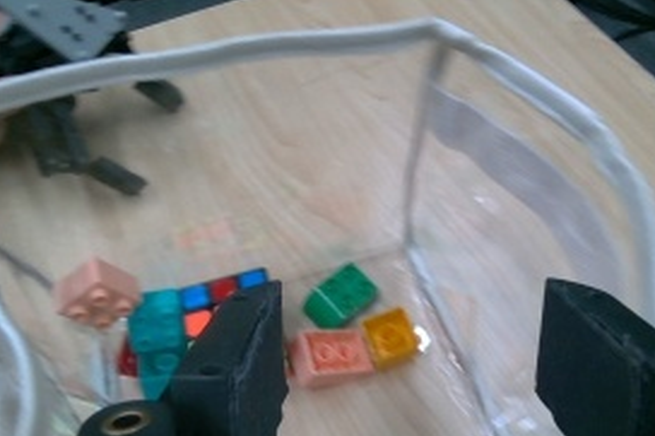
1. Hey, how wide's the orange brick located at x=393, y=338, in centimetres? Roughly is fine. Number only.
3
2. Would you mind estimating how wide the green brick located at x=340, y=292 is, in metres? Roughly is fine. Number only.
0.05
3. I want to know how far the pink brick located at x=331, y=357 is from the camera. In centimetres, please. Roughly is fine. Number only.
34
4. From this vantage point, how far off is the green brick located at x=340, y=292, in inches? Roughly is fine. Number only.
14
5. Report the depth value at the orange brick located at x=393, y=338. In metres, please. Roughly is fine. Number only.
0.35
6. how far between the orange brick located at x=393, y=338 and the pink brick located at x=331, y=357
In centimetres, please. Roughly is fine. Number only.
4
